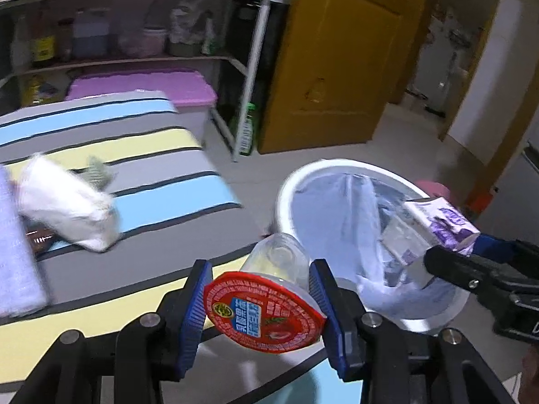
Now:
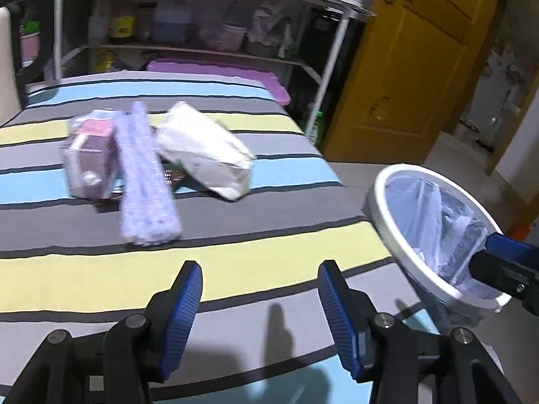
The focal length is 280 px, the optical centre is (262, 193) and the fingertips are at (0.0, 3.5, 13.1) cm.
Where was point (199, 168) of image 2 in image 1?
[61, 225]
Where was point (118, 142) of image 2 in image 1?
out of view
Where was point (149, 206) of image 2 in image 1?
[12, 280]
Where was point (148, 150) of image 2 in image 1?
[8, 218]
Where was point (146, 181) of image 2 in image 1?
[8, 253]
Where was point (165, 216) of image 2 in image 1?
[27, 289]
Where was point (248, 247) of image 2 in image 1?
[117, 305]
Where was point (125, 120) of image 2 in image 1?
out of view
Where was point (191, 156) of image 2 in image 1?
[51, 213]
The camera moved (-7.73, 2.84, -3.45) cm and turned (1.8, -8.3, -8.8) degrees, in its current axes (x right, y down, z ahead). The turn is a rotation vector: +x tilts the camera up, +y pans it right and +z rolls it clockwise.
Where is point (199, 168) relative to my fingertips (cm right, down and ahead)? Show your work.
Same point in image 1: (61, 225)
Lens distortion: too large to triangulate
Depth ≈ 22.4 cm
Right of the camera = (x - centre x) × depth / focal length = (199 - 262) × 22.4 / 280 = -5.0 cm
Down from the camera = (y - centre y) × depth / focal length = (168 - 193) × 22.4 / 280 = -2.0 cm
From the fingertips = (right, down, depth) - fingertips = (-5.0, -2.0, 22.4) - (0.0, 3.5, 13.1) = (-5.0, -5.5, 9.3) cm
Between the fingers? no
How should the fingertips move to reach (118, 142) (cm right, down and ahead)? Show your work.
Same point in image 1: out of view, so can't triangulate
Depth ≈ 18.9 cm
Right of the camera ≈ -10.9 cm
Down from the camera ≈ -3.8 cm
From the fingertips = (right, down, depth) - fingertips = (-10.9, -3.8, 18.9) - (0.0, 3.5, 13.1) = (-10.9, -7.3, 5.8) cm
Between the fingers? no
